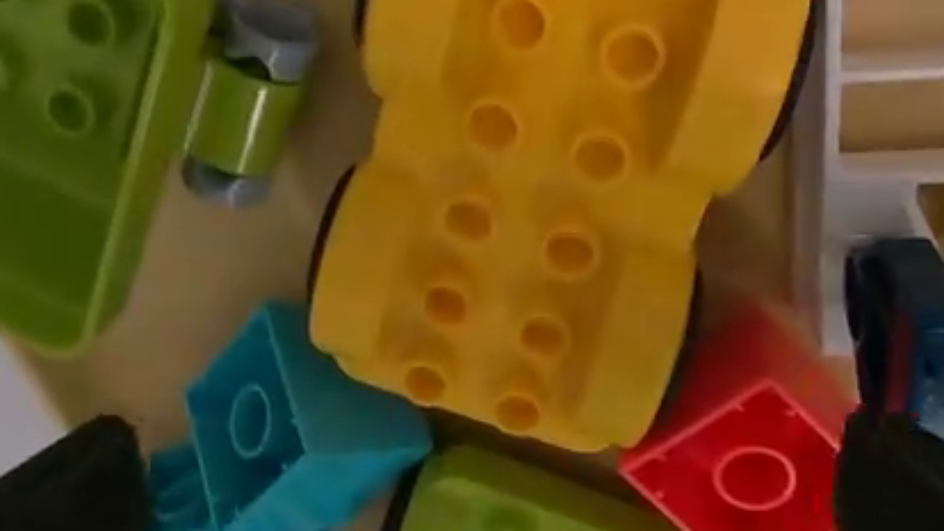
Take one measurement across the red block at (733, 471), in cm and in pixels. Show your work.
Real size ≈ 3.6 cm
Opposite edges: (682, 528), (829, 369)
Size in the image = √((829 - 682)² + (528 - 369)²) = 217 px
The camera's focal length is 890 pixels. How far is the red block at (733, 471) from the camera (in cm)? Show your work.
Distance from the camera = focal length × real size / size in the image = 890 × 3.6 / 217 = 14.8 cm
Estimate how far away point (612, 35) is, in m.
0.118
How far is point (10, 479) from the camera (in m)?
0.075
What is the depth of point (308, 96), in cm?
16.4
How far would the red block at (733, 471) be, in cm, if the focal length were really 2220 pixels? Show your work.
Distance from the camera = focal length × real size / size in the image = 2220 × 3.6 / 217 = 36.8 cm
